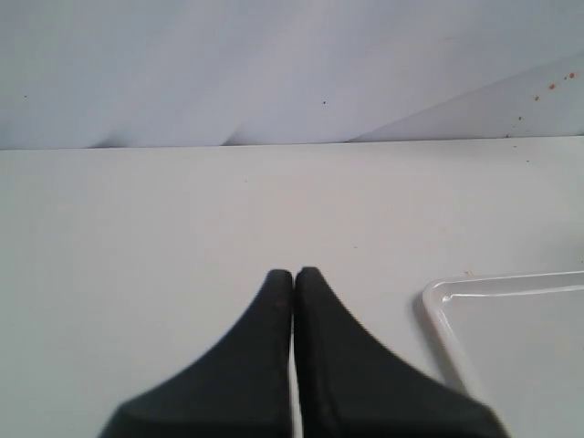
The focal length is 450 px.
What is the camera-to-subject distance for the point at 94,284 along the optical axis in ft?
1.396

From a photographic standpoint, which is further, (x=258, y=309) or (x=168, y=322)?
(x=168, y=322)

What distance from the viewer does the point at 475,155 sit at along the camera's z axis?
0.646m

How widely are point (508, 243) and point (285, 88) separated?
354 mm

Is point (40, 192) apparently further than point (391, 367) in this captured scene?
Yes

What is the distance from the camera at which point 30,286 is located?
42.3 cm

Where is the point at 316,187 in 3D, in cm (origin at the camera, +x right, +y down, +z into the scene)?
(3.3, -1.5, 57.9)

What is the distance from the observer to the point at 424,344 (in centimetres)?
35.7

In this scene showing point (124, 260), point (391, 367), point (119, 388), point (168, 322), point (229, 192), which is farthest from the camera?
point (229, 192)

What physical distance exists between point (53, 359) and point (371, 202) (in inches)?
14.22

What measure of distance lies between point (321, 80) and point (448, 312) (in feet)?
1.233

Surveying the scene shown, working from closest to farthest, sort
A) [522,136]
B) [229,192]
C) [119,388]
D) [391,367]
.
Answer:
1. [391,367]
2. [119,388]
3. [229,192]
4. [522,136]

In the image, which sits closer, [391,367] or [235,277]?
[391,367]

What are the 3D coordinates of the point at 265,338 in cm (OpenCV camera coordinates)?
(-0.5, 2.7, 8.6)

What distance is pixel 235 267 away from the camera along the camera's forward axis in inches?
17.39

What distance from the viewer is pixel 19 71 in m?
0.601

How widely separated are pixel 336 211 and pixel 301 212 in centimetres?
4.1

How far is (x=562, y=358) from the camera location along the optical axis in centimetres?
34.2

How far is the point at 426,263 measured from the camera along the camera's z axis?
17.40 inches

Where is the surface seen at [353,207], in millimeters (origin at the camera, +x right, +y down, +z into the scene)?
(75, 10, 533)

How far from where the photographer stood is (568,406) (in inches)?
12.14

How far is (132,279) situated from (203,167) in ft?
0.779
